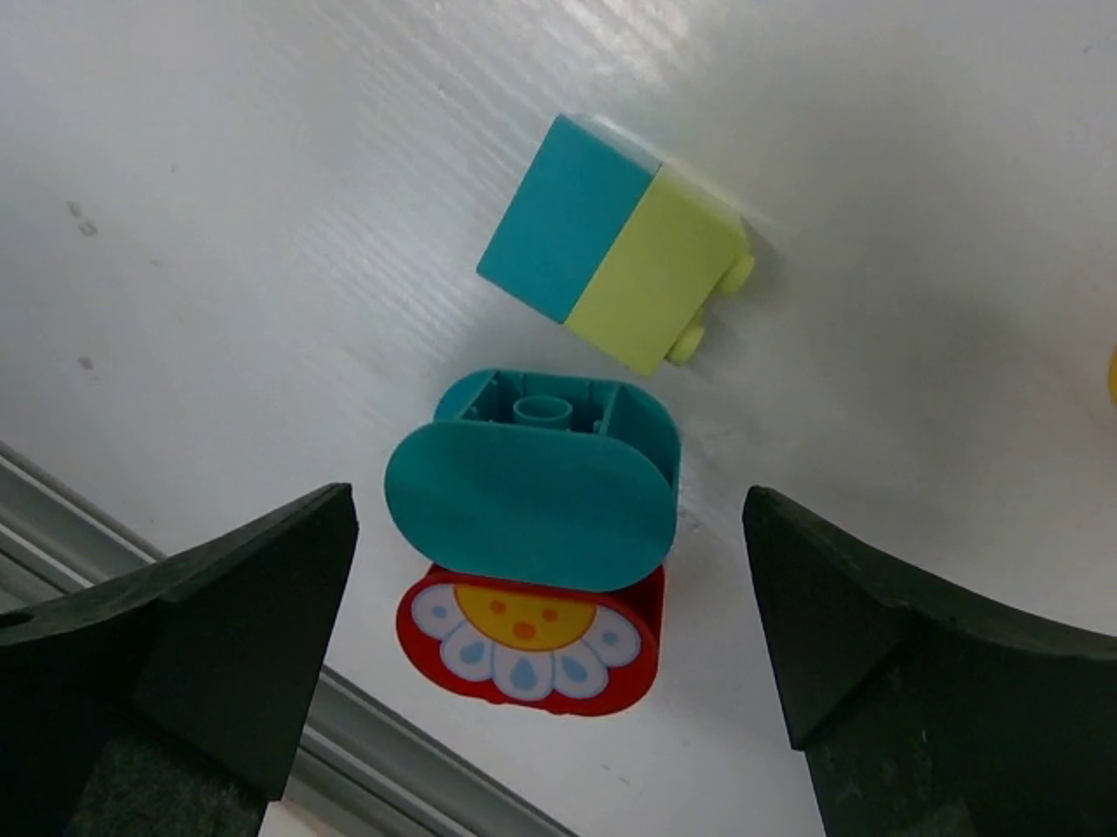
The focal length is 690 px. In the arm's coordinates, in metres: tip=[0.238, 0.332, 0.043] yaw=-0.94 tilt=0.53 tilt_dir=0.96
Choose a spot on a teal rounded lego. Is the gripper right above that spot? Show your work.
Teal rounded lego: at (541, 478)
Going straight down, the gripper lands at: (546, 501)
Gap right in the image ~ 0.001 m
Gap up in the image ~ 0.010 m
Image right, in the arm's axes = (cos(yaw), sin(yaw)) = (cos(-0.94), sin(-0.94)) = (0.590, -0.808)
Image up, in the arm's axes = (-sin(yaw), cos(yaw)) = (0.808, 0.590)
Move = gap right * image right + gap up * image up = 0.001 * (0.590, -0.808) + 0.010 * (0.808, 0.590) = (0.009, 0.005) m
New position = tip + move = (0.238, 0.332) + (0.009, 0.005) = (0.247, 0.337) m
Length of the move = sqrt(0.009**2 + 0.005**2) = 0.010 m
Lined up (within 0.02 m)? 0.010 < 0.02, so yes
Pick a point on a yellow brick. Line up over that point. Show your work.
Yellow brick: at (681, 239)
Going straight down, the gripper lands at: (546, 501)
Gap right in the image ~ 0.026 m
Gap up in the image ~ 0.058 m
Image right, in the arm's axes = (cos(yaw), sin(yaw)) = (cos(-0.94), sin(-0.94)) = (0.590, -0.808)
Image up, in the arm's axes = (-sin(yaw), cos(yaw)) = (0.808, 0.590)
Move = gap right * image right + gap up * image up = 0.026 * (0.590, -0.808) + 0.058 * (0.808, 0.590) = (0.062, 0.013) m
New position = tip + move = (0.238, 0.332) + (0.062, 0.013) = (0.300, 0.345) m
Length of the move = sqrt(0.062**2 + 0.013**2) = 0.063 m
Lined up before the move (within 0.02 m)? 0.063 >= 0.02, so no
